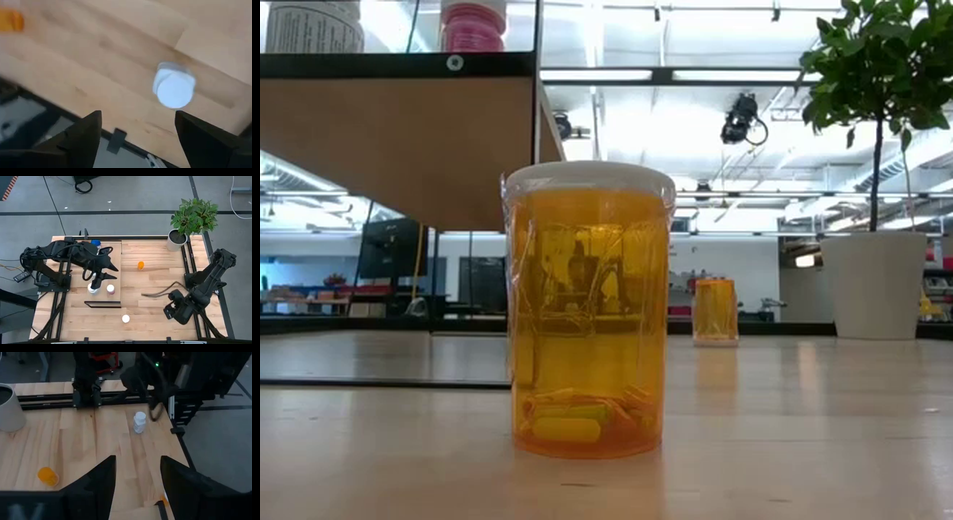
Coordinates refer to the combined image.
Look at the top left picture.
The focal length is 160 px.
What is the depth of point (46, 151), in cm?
5.6
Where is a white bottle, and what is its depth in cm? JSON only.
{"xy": [174, 86], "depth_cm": 16.8}
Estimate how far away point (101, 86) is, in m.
0.284
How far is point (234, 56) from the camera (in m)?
0.221
